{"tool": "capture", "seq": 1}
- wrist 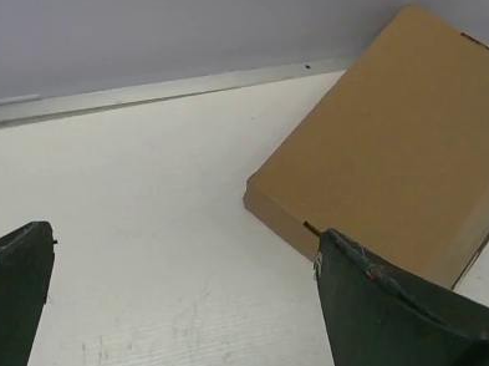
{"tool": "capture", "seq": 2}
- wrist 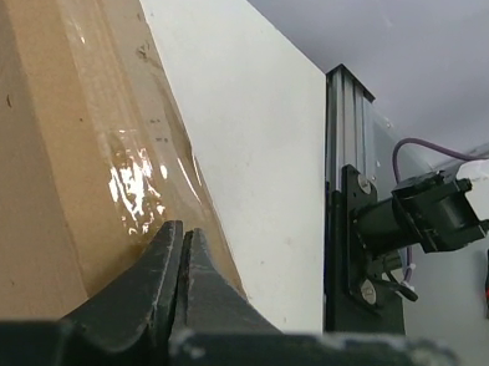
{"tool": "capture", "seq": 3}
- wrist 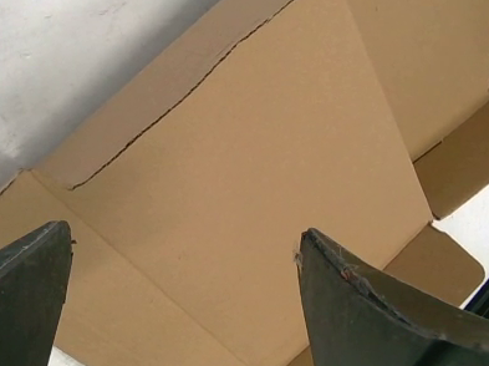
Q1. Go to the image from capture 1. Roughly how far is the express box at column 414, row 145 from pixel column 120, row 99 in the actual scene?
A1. About 0.30 meters

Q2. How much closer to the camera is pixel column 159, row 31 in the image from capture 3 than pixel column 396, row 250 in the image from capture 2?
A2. 0.35 meters

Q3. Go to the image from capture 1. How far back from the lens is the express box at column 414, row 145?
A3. About 0.44 meters

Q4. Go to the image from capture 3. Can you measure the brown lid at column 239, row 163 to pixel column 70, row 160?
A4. About 0.08 meters

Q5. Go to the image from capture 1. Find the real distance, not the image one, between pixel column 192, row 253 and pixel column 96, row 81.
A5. About 0.21 meters

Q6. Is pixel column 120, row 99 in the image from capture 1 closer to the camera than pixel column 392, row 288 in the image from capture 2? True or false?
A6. True

